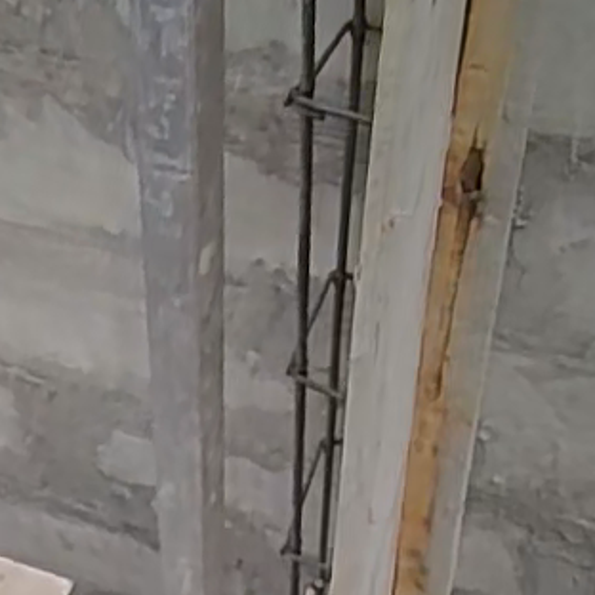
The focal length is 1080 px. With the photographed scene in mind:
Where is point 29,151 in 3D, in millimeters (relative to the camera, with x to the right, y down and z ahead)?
(-249, -135, 980)

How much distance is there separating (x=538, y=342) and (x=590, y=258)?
105 mm

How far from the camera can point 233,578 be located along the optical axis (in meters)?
1.315

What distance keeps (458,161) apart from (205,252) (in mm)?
280

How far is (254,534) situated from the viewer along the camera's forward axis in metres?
1.232

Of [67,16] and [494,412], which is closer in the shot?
[67,16]

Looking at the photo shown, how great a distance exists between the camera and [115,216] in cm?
99.9

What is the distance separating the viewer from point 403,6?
0.454 meters

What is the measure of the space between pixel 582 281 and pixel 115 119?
1.358 feet

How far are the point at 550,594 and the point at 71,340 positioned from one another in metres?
0.547

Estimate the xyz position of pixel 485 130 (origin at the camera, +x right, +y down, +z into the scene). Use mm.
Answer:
(139, -124, 797)

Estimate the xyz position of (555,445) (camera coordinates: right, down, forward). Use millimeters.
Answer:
(234, 132, 1014)

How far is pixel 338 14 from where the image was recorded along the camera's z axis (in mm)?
749

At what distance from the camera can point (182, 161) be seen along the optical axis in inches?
21.54

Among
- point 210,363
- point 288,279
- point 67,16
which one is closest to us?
point 210,363

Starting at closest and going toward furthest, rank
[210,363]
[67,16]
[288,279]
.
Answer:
[210,363]
[67,16]
[288,279]

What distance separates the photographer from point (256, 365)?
1061 millimetres

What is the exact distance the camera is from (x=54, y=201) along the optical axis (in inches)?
39.72

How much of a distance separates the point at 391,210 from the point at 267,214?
41.9 cm

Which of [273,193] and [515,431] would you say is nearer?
[273,193]

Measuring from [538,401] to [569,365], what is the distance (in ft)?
0.176

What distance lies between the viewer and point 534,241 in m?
0.874

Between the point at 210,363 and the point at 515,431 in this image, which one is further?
the point at 515,431
